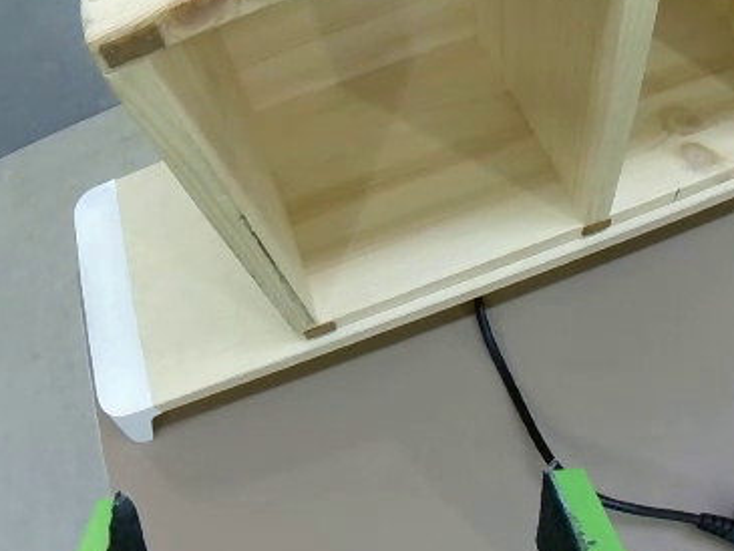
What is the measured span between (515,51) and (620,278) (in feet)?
0.580

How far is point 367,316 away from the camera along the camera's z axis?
46.4 cm

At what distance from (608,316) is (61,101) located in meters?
1.324

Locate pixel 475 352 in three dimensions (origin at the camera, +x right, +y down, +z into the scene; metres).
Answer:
(0.075, 0.054, 0.500)

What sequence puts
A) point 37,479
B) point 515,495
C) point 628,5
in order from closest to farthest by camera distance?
1. point 628,5
2. point 515,495
3. point 37,479

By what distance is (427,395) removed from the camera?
494 millimetres

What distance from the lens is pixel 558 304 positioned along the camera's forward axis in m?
0.503

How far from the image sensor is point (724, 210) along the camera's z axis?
20.01 inches

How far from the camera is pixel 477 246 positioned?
0.461 meters

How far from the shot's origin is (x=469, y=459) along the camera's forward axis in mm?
471

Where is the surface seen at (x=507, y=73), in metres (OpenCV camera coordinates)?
(0.101, -0.145, 0.503)

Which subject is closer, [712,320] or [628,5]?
[628,5]

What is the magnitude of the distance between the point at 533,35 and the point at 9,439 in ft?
3.597

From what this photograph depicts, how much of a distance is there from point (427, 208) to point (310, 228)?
7.9 centimetres

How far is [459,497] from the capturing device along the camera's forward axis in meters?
0.462

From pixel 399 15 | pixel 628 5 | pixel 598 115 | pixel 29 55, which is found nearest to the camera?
pixel 628 5

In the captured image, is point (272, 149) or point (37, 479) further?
point (37, 479)

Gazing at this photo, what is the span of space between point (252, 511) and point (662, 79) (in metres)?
0.423

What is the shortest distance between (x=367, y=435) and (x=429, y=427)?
1.69 inches

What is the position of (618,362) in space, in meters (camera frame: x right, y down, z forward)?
(0.173, 0.060, 0.479)

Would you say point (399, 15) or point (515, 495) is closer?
point (515, 495)

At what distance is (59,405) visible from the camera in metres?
1.141

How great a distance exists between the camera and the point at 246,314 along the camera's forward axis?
0.486 metres
